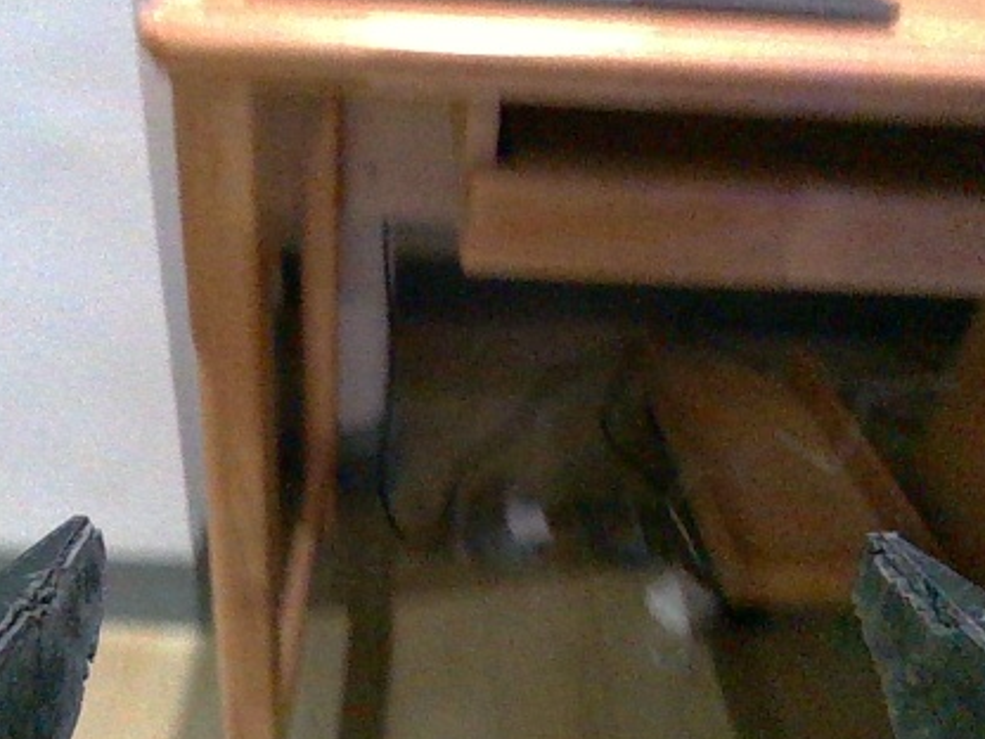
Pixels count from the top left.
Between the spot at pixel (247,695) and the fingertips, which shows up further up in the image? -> the fingertips
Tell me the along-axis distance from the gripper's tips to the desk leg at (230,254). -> roughly 35.0 cm
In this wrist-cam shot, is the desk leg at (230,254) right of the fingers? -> nope
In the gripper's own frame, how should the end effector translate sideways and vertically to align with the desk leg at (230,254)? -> 8.8 cm to the left and 11.6 cm down
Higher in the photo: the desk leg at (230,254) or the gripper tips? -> the desk leg at (230,254)
